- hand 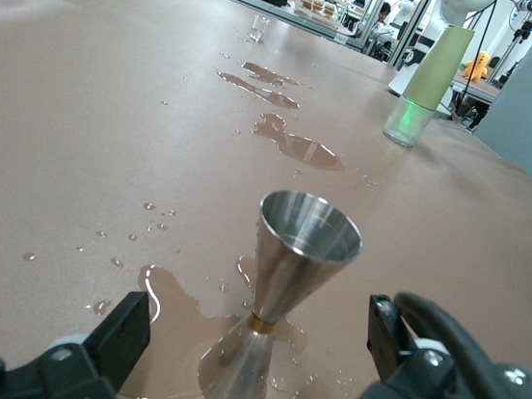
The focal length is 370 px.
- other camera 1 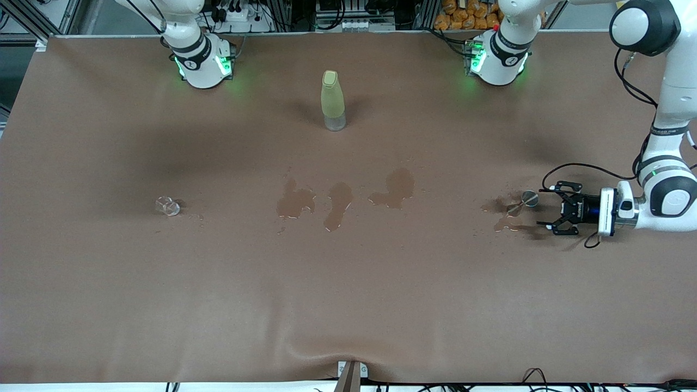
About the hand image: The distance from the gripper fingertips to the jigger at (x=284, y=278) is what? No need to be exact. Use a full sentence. The straight-line distance between the gripper tips and the jigger at (x=284, y=278) is 1 inch.
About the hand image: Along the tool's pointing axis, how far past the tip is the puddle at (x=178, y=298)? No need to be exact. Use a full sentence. The forward distance from the fingertips along the tool axis to the puddle at (x=178, y=298) is 3 inches.
